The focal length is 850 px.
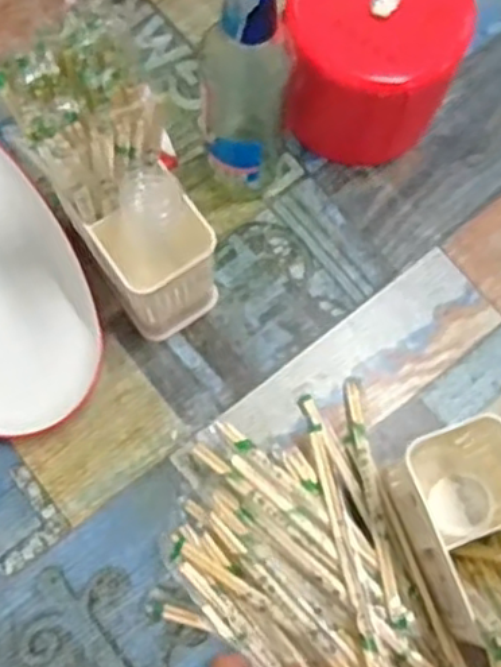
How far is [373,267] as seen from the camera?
0.755 meters

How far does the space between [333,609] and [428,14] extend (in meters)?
0.464

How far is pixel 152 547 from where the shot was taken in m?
0.679

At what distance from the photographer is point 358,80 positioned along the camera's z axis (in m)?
0.674

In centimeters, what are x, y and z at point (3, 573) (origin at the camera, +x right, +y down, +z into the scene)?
(-19.7, 19.1, 67.2)

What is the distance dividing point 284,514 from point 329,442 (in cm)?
7.6

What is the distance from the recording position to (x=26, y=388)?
70.2 cm

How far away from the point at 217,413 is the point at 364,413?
0.122 metres

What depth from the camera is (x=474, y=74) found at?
81.1 centimetres

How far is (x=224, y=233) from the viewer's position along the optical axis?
758 millimetres

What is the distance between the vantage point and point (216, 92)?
25.91 inches

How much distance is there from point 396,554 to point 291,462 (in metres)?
0.105

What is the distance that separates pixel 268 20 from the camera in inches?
22.20

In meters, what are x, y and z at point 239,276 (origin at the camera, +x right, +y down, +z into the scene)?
(-0.010, -0.049, 0.748)

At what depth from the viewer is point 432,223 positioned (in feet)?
2.519

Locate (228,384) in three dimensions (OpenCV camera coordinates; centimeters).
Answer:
(-1.9, 4.4, 72.2)

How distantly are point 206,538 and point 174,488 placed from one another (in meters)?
0.052

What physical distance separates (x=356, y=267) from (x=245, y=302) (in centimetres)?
10.2
